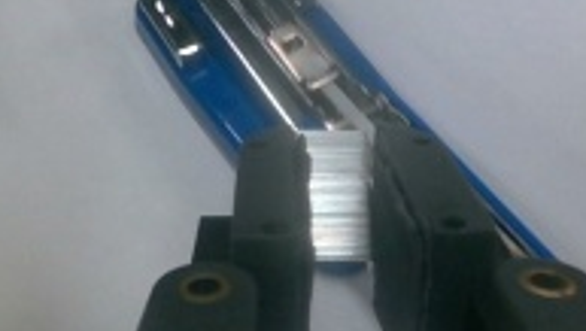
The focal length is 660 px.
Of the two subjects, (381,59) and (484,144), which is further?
(381,59)

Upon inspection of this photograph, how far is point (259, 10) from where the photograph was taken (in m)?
0.198

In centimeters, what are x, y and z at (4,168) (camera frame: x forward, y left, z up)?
(20.7, 9.2, -0.1)

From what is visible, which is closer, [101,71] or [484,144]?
[484,144]

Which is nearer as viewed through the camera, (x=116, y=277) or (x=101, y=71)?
(x=116, y=277)

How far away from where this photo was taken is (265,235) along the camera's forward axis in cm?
7.5

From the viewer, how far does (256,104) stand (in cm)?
19.7

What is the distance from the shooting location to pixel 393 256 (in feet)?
0.278

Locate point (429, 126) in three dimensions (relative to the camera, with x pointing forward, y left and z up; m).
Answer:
(0.204, -0.042, 0.012)

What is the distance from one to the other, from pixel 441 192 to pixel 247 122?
12.2 centimetres

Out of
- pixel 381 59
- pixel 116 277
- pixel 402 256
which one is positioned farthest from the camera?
pixel 381 59

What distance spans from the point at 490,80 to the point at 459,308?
0.153m

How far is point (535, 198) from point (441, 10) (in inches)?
3.21

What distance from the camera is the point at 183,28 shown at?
0.706 feet

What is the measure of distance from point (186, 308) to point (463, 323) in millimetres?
32

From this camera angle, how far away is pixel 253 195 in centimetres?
8.2

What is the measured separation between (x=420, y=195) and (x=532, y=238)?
10.8 centimetres

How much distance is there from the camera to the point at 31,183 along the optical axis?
0.202m

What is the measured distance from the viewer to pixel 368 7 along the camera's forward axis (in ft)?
0.788

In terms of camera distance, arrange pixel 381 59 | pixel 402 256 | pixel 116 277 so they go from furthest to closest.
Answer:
pixel 381 59
pixel 116 277
pixel 402 256

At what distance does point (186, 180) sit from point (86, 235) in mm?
33

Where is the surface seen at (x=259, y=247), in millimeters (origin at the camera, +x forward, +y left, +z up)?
(74, 4, -9)

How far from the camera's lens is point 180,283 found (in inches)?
2.72
